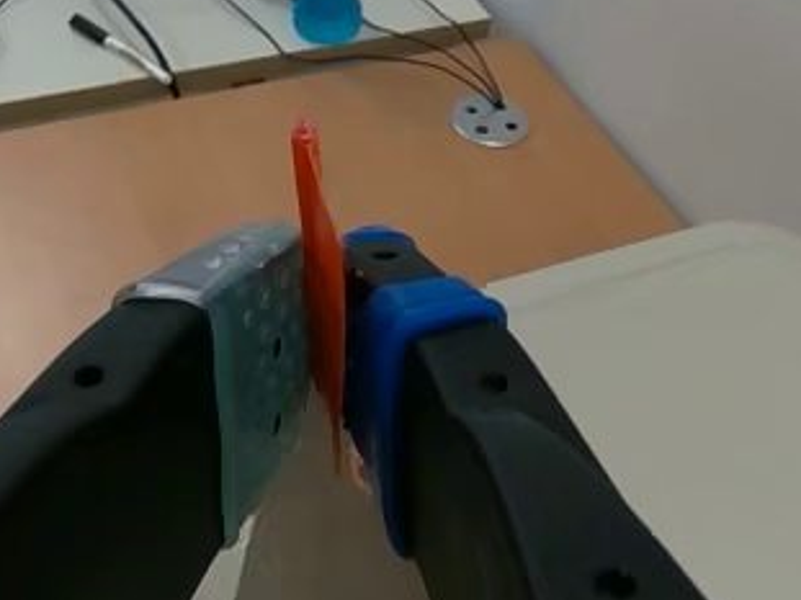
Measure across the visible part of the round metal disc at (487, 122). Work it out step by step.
Actual size ≈ 7.3 cm
Endpoints: (451, 112), (526, 133)
Size in pixels = sqrt((526 - 451)^2 + (133 - 112)^2) = 78 px
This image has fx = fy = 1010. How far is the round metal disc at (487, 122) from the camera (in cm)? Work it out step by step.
Depth = focal length * actual size / size in pixels = 1010 * 7.3 / 78 = 94.5 cm
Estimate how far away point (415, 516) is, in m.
0.104
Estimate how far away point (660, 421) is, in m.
0.473
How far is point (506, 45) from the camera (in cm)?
105.1
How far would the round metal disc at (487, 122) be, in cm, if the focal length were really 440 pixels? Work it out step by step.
Depth = focal length * actual size / size in pixels = 440 * 7.3 / 78 = 41.2 cm
